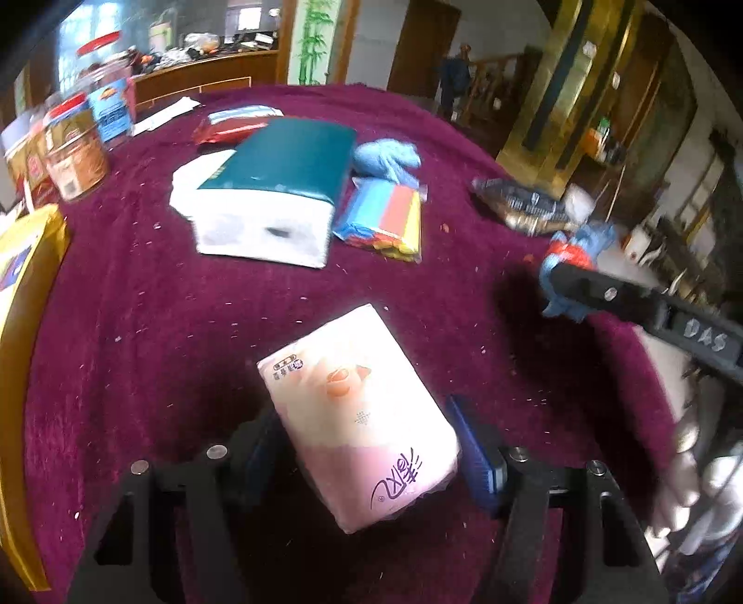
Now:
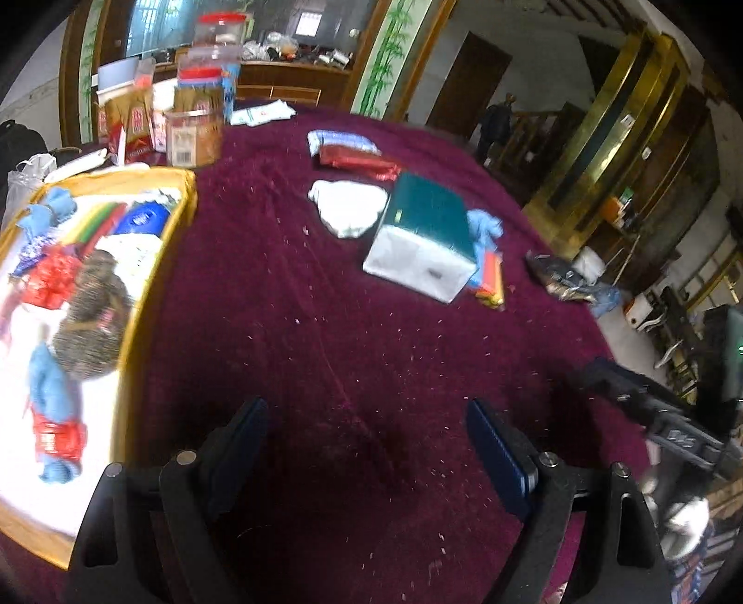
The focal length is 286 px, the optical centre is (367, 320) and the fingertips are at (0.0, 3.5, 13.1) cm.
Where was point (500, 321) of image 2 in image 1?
[419, 278]
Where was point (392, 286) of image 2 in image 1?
[240, 264]
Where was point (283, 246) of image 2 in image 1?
[128, 252]
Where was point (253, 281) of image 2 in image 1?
[92, 302]
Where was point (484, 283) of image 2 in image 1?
[382, 229]
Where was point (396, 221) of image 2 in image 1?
[209, 178]
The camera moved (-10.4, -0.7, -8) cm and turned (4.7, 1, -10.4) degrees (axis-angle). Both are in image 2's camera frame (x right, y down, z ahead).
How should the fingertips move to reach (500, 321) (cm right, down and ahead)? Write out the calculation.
Same point in image 1: (419, 278)
Lens distortion: too large to triangulate
Depth by eye ≈ 27.7 cm
Right of the camera ≈ 14.0 cm
Down from the camera ≈ 0.1 cm
From the fingertips = (right, down, depth) - fingertips = (14.0, 0.1, 27.7) - (0.0, 3.5, 13.1) = (14.0, -3.4, 14.6) cm
Would closing now pinch that exact spot? no
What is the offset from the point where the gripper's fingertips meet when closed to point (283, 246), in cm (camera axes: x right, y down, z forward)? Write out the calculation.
Same point in image 1: (128, 252)
Lens distortion: too large to triangulate
Depth by eye ≈ 24.5 cm
Right of the camera ≈ -7.6 cm
Down from the camera ≈ -6.7 cm
From the fingertips = (right, down, depth) - fingertips = (-7.6, -6.7, 24.5) - (0.0, 3.5, 13.1) = (-7.6, -10.2, 11.4) cm
Would closing now pinch that exact spot? no
